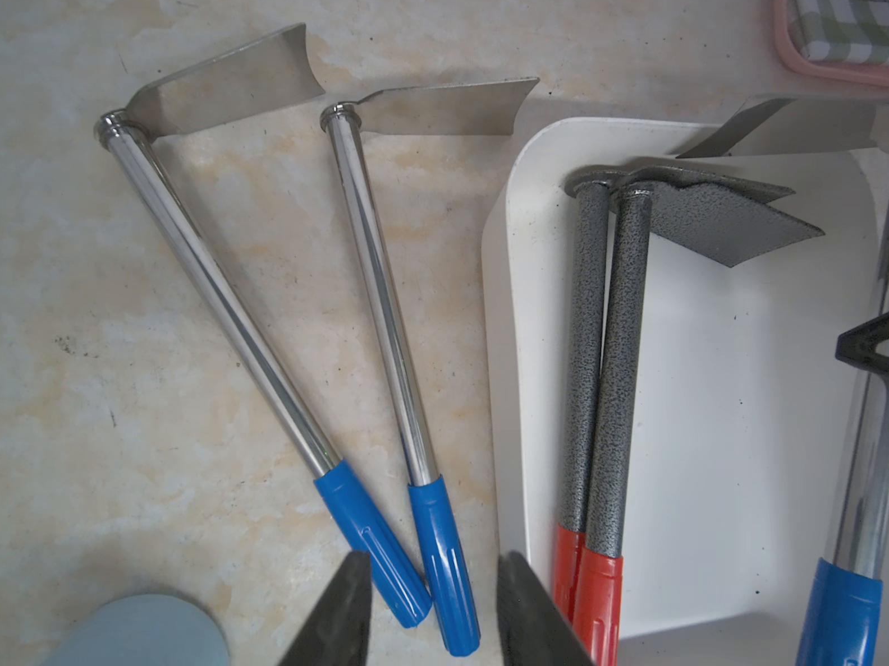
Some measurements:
Query: Would the centre of the photo get closer to the speckled rough-coated shaft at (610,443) if the speckled rough-coated shaft were nudged slightly rightward?
Result: no
Query: In a top-to-bottom list of what's in the photo, would the blade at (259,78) be placed after the speckled rough-coated shaft?
Result: no
Query: The blade would vanish from the frame earliest under a pan in which direction, left or right?
Result: right
Query: One statement says the blade is right of the image centre; another says it is left. Which should be rejected, the first or the second?
Result: the first
Query: Would an arrow drawn from the gripper pointing away from the speckled rough-coated shaft aim to the left or right?
Result: left
